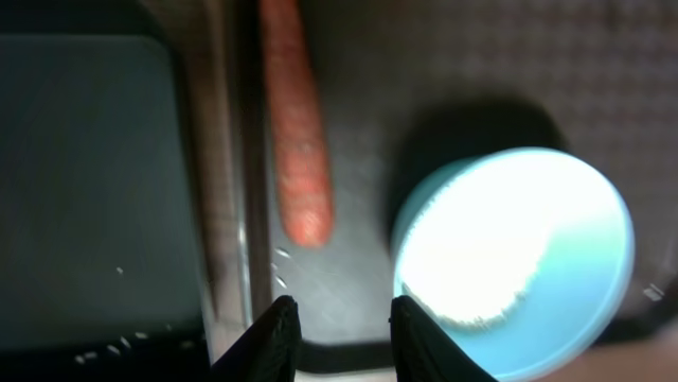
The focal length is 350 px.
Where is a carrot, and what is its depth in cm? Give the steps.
Position in the image: (300, 144)
Opposite edges: (273, 125), (320, 120)
Apparent size = √((320 − 273)² + (125 − 120)²) = 47 px
True size ≈ 2.1 cm
Distance from the camera = focal length × true size / apparent size = 350 × 2.1 / 47 = 15.6 cm
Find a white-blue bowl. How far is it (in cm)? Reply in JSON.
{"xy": [556, 322], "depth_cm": 18.8}
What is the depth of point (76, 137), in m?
0.162
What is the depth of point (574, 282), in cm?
18.7
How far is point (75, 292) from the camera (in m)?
0.179
